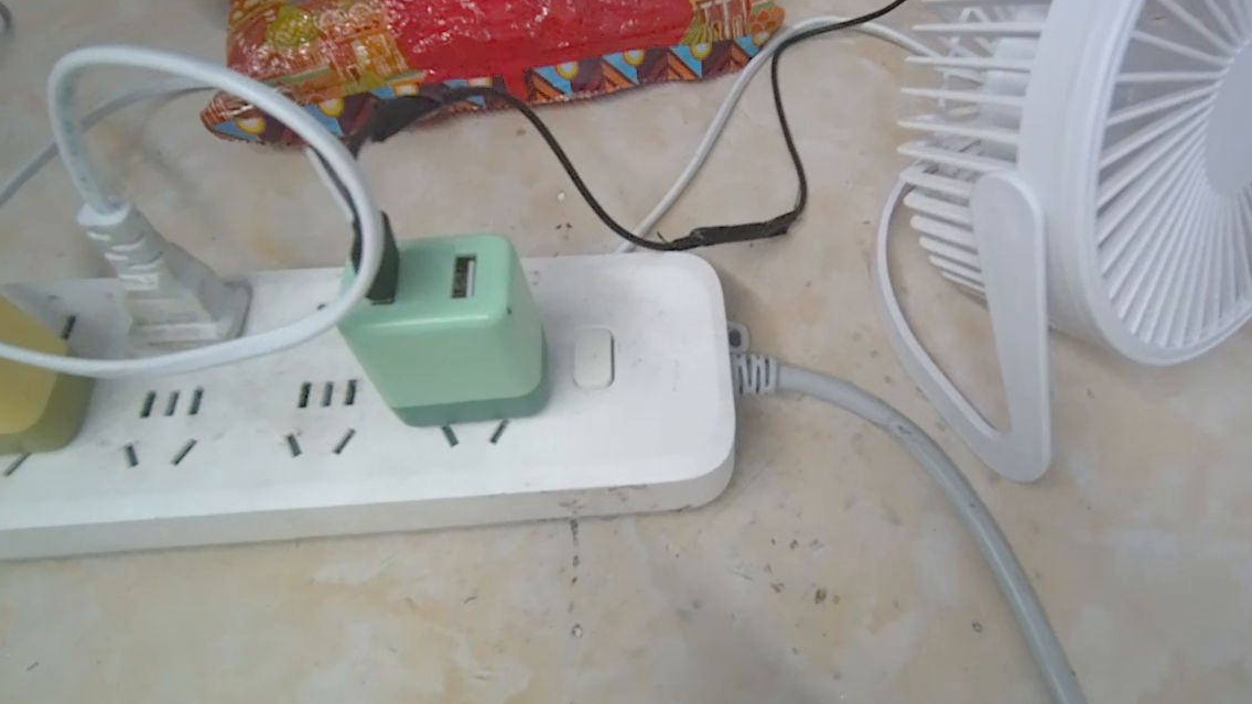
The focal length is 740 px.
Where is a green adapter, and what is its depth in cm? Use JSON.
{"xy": [443, 339], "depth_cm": 16.8}
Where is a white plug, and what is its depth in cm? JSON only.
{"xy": [168, 307], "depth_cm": 19.9}
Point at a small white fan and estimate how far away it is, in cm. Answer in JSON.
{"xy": [1199, 101], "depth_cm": 17.9}
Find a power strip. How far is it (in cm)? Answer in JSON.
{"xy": [364, 470], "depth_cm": 19.1}
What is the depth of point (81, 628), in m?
0.20
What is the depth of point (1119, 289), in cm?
18.6
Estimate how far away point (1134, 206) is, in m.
0.18
